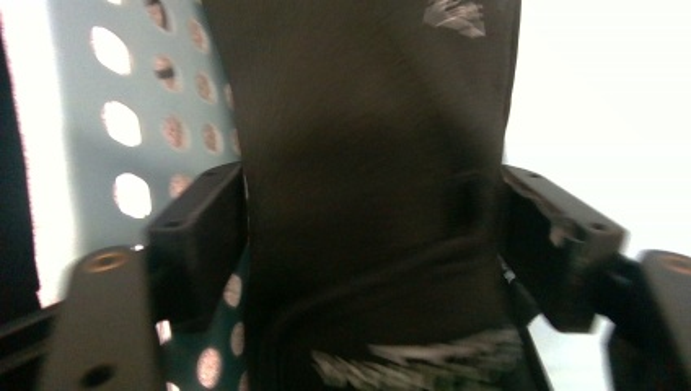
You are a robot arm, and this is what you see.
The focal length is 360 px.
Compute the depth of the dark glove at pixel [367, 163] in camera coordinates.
Approximately 9.5 centimetres.

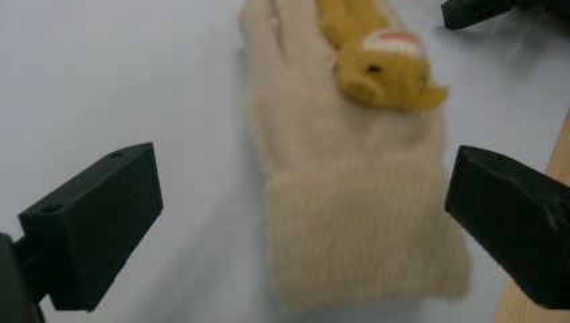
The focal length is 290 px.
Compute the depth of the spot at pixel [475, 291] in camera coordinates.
Approximately 14.6 centimetres.

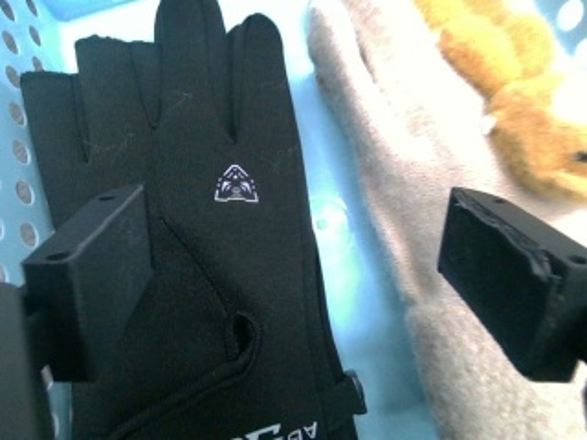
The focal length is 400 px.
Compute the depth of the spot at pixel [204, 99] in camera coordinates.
Approximately 14.4 centimetres.

